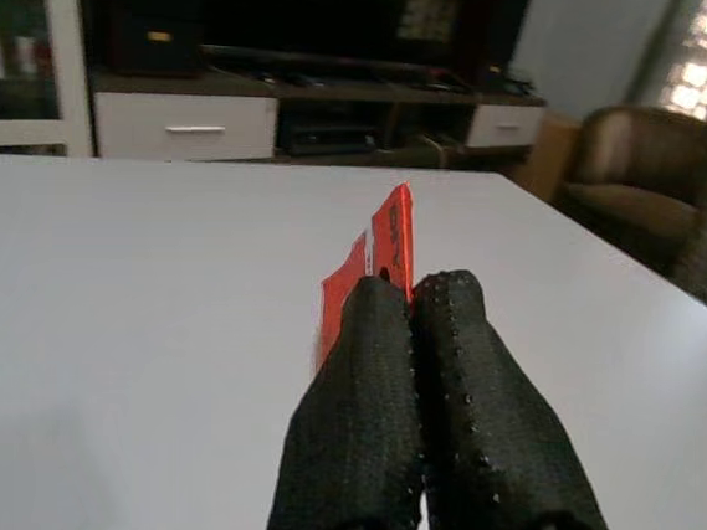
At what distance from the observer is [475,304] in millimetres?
85

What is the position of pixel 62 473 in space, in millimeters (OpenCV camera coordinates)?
(-125, 90, 222)

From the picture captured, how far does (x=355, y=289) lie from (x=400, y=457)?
39 mm

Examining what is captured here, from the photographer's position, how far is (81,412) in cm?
25.2

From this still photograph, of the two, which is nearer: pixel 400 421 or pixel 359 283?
pixel 400 421

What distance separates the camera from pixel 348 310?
0.283 feet

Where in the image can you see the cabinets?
(185, 122)

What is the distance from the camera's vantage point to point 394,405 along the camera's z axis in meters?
0.06

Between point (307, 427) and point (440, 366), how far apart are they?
2.1 centimetres

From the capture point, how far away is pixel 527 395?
0.07 metres

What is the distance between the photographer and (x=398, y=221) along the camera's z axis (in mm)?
114

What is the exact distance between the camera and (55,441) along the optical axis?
235 millimetres

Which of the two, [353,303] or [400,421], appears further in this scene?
[353,303]

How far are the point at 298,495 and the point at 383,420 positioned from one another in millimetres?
13

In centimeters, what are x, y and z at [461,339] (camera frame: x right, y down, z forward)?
(1.6, 1.1, 7.4)

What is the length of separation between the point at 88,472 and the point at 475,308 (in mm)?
211

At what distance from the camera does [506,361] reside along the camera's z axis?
0.237ft
